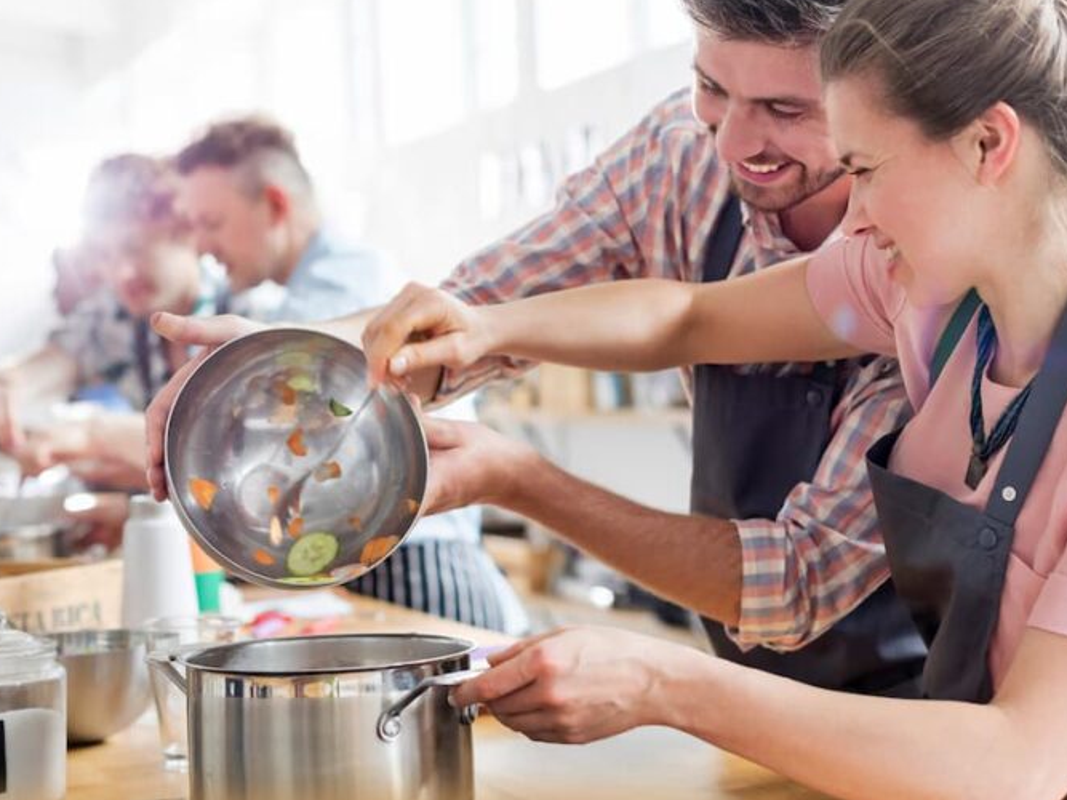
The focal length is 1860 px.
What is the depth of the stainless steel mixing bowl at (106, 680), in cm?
184.9
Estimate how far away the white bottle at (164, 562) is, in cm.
226.8
